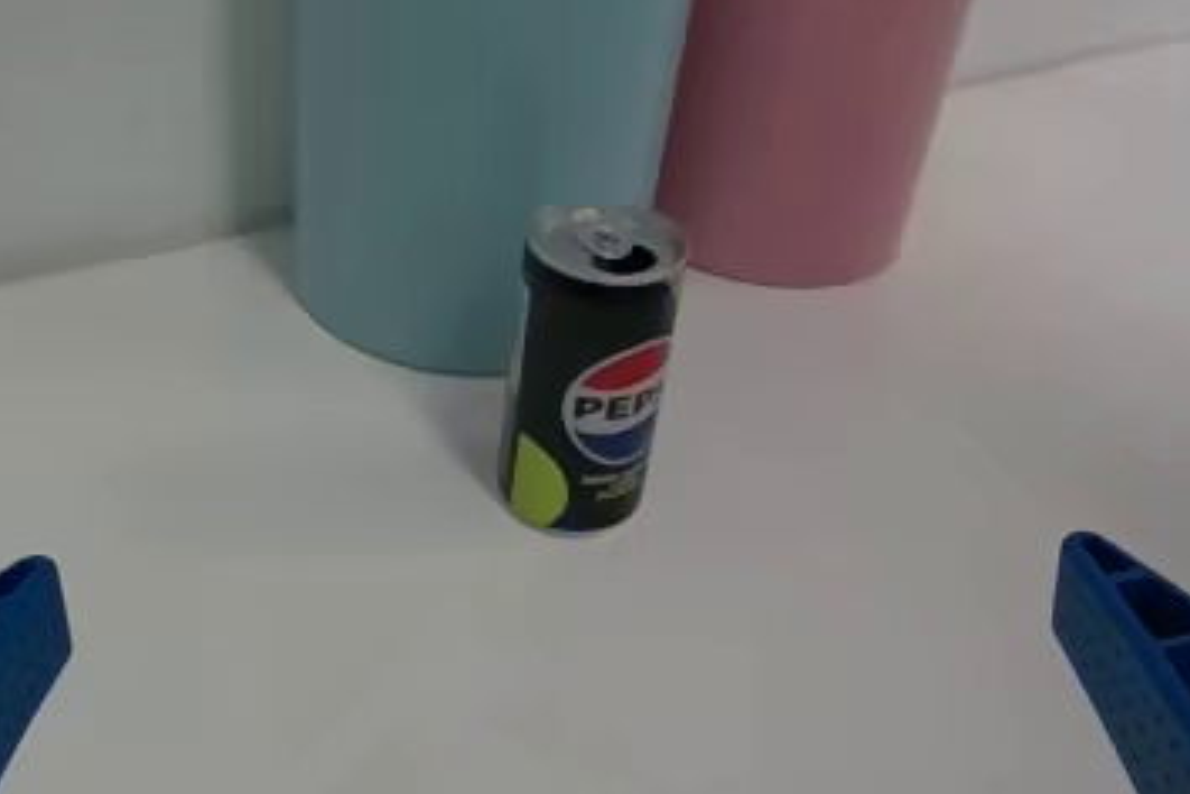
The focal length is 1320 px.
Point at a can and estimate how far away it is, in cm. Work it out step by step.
Location: (589, 371)
Edge pixels: (570, 537), (610, 209)
Size in pixels = sqrt((610 - 570)^2 + (537 - 209)^2) = 330 px
Real size: about 11.1 cm
Depth = focal length * real size / size in pixels = 1320 * 11.1 / 330 = 44.4 cm
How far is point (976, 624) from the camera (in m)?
0.424
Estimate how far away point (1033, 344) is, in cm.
58.9
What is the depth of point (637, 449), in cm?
44.0
